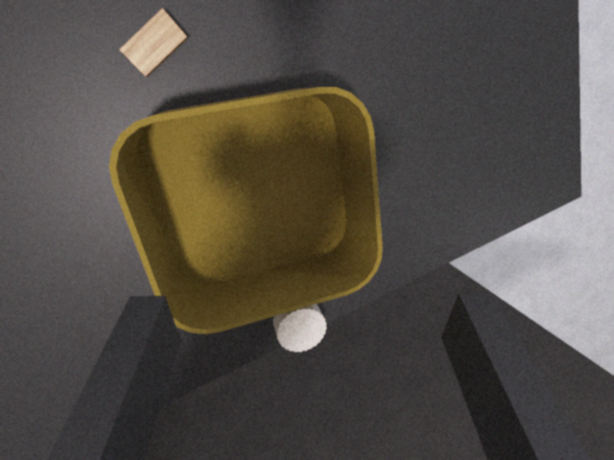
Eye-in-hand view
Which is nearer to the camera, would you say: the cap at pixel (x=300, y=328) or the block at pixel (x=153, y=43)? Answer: block
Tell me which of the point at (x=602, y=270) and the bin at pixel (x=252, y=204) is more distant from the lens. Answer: point at (x=602, y=270)
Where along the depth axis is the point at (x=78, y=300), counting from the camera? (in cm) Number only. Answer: 33.7
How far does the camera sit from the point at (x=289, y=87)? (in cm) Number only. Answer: 32.1
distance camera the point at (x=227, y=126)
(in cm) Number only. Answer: 31.5
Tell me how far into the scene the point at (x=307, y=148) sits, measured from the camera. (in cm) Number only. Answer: 34.1
